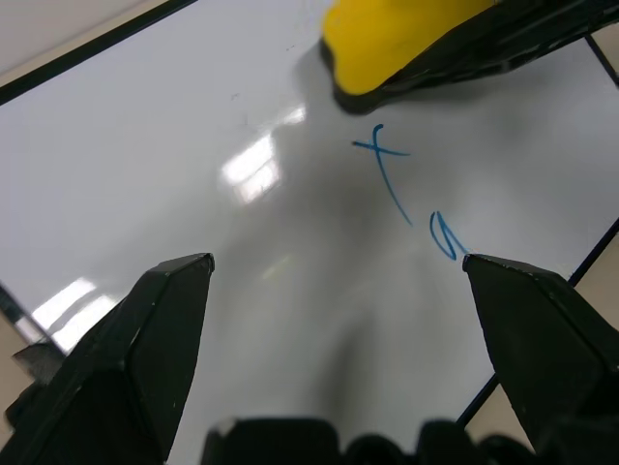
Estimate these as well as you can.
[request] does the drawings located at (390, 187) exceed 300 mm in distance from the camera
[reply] nope
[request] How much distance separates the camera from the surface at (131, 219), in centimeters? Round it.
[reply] about 14 cm
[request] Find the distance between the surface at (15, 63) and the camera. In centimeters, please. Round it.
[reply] about 14 cm
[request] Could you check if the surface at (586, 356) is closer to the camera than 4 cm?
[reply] nope
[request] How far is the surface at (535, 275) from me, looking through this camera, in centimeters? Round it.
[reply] about 8 cm
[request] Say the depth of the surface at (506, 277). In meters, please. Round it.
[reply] about 0.08 m
